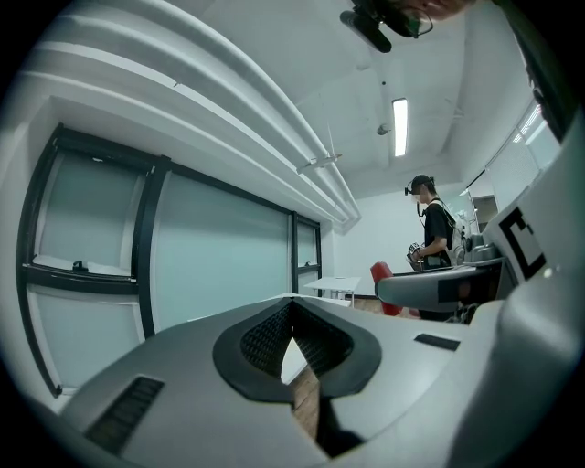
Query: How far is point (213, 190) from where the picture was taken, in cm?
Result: Its depth is about 113.3cm.
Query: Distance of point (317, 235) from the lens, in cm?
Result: The depth is 273.2cm.
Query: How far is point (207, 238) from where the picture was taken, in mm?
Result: I'd estimate 1058mm.
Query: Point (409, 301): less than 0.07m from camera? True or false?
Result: false
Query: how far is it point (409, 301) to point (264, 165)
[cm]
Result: Roughly 139.0cm in a straight line.
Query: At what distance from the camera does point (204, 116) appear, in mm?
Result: Estimated at 677mm.
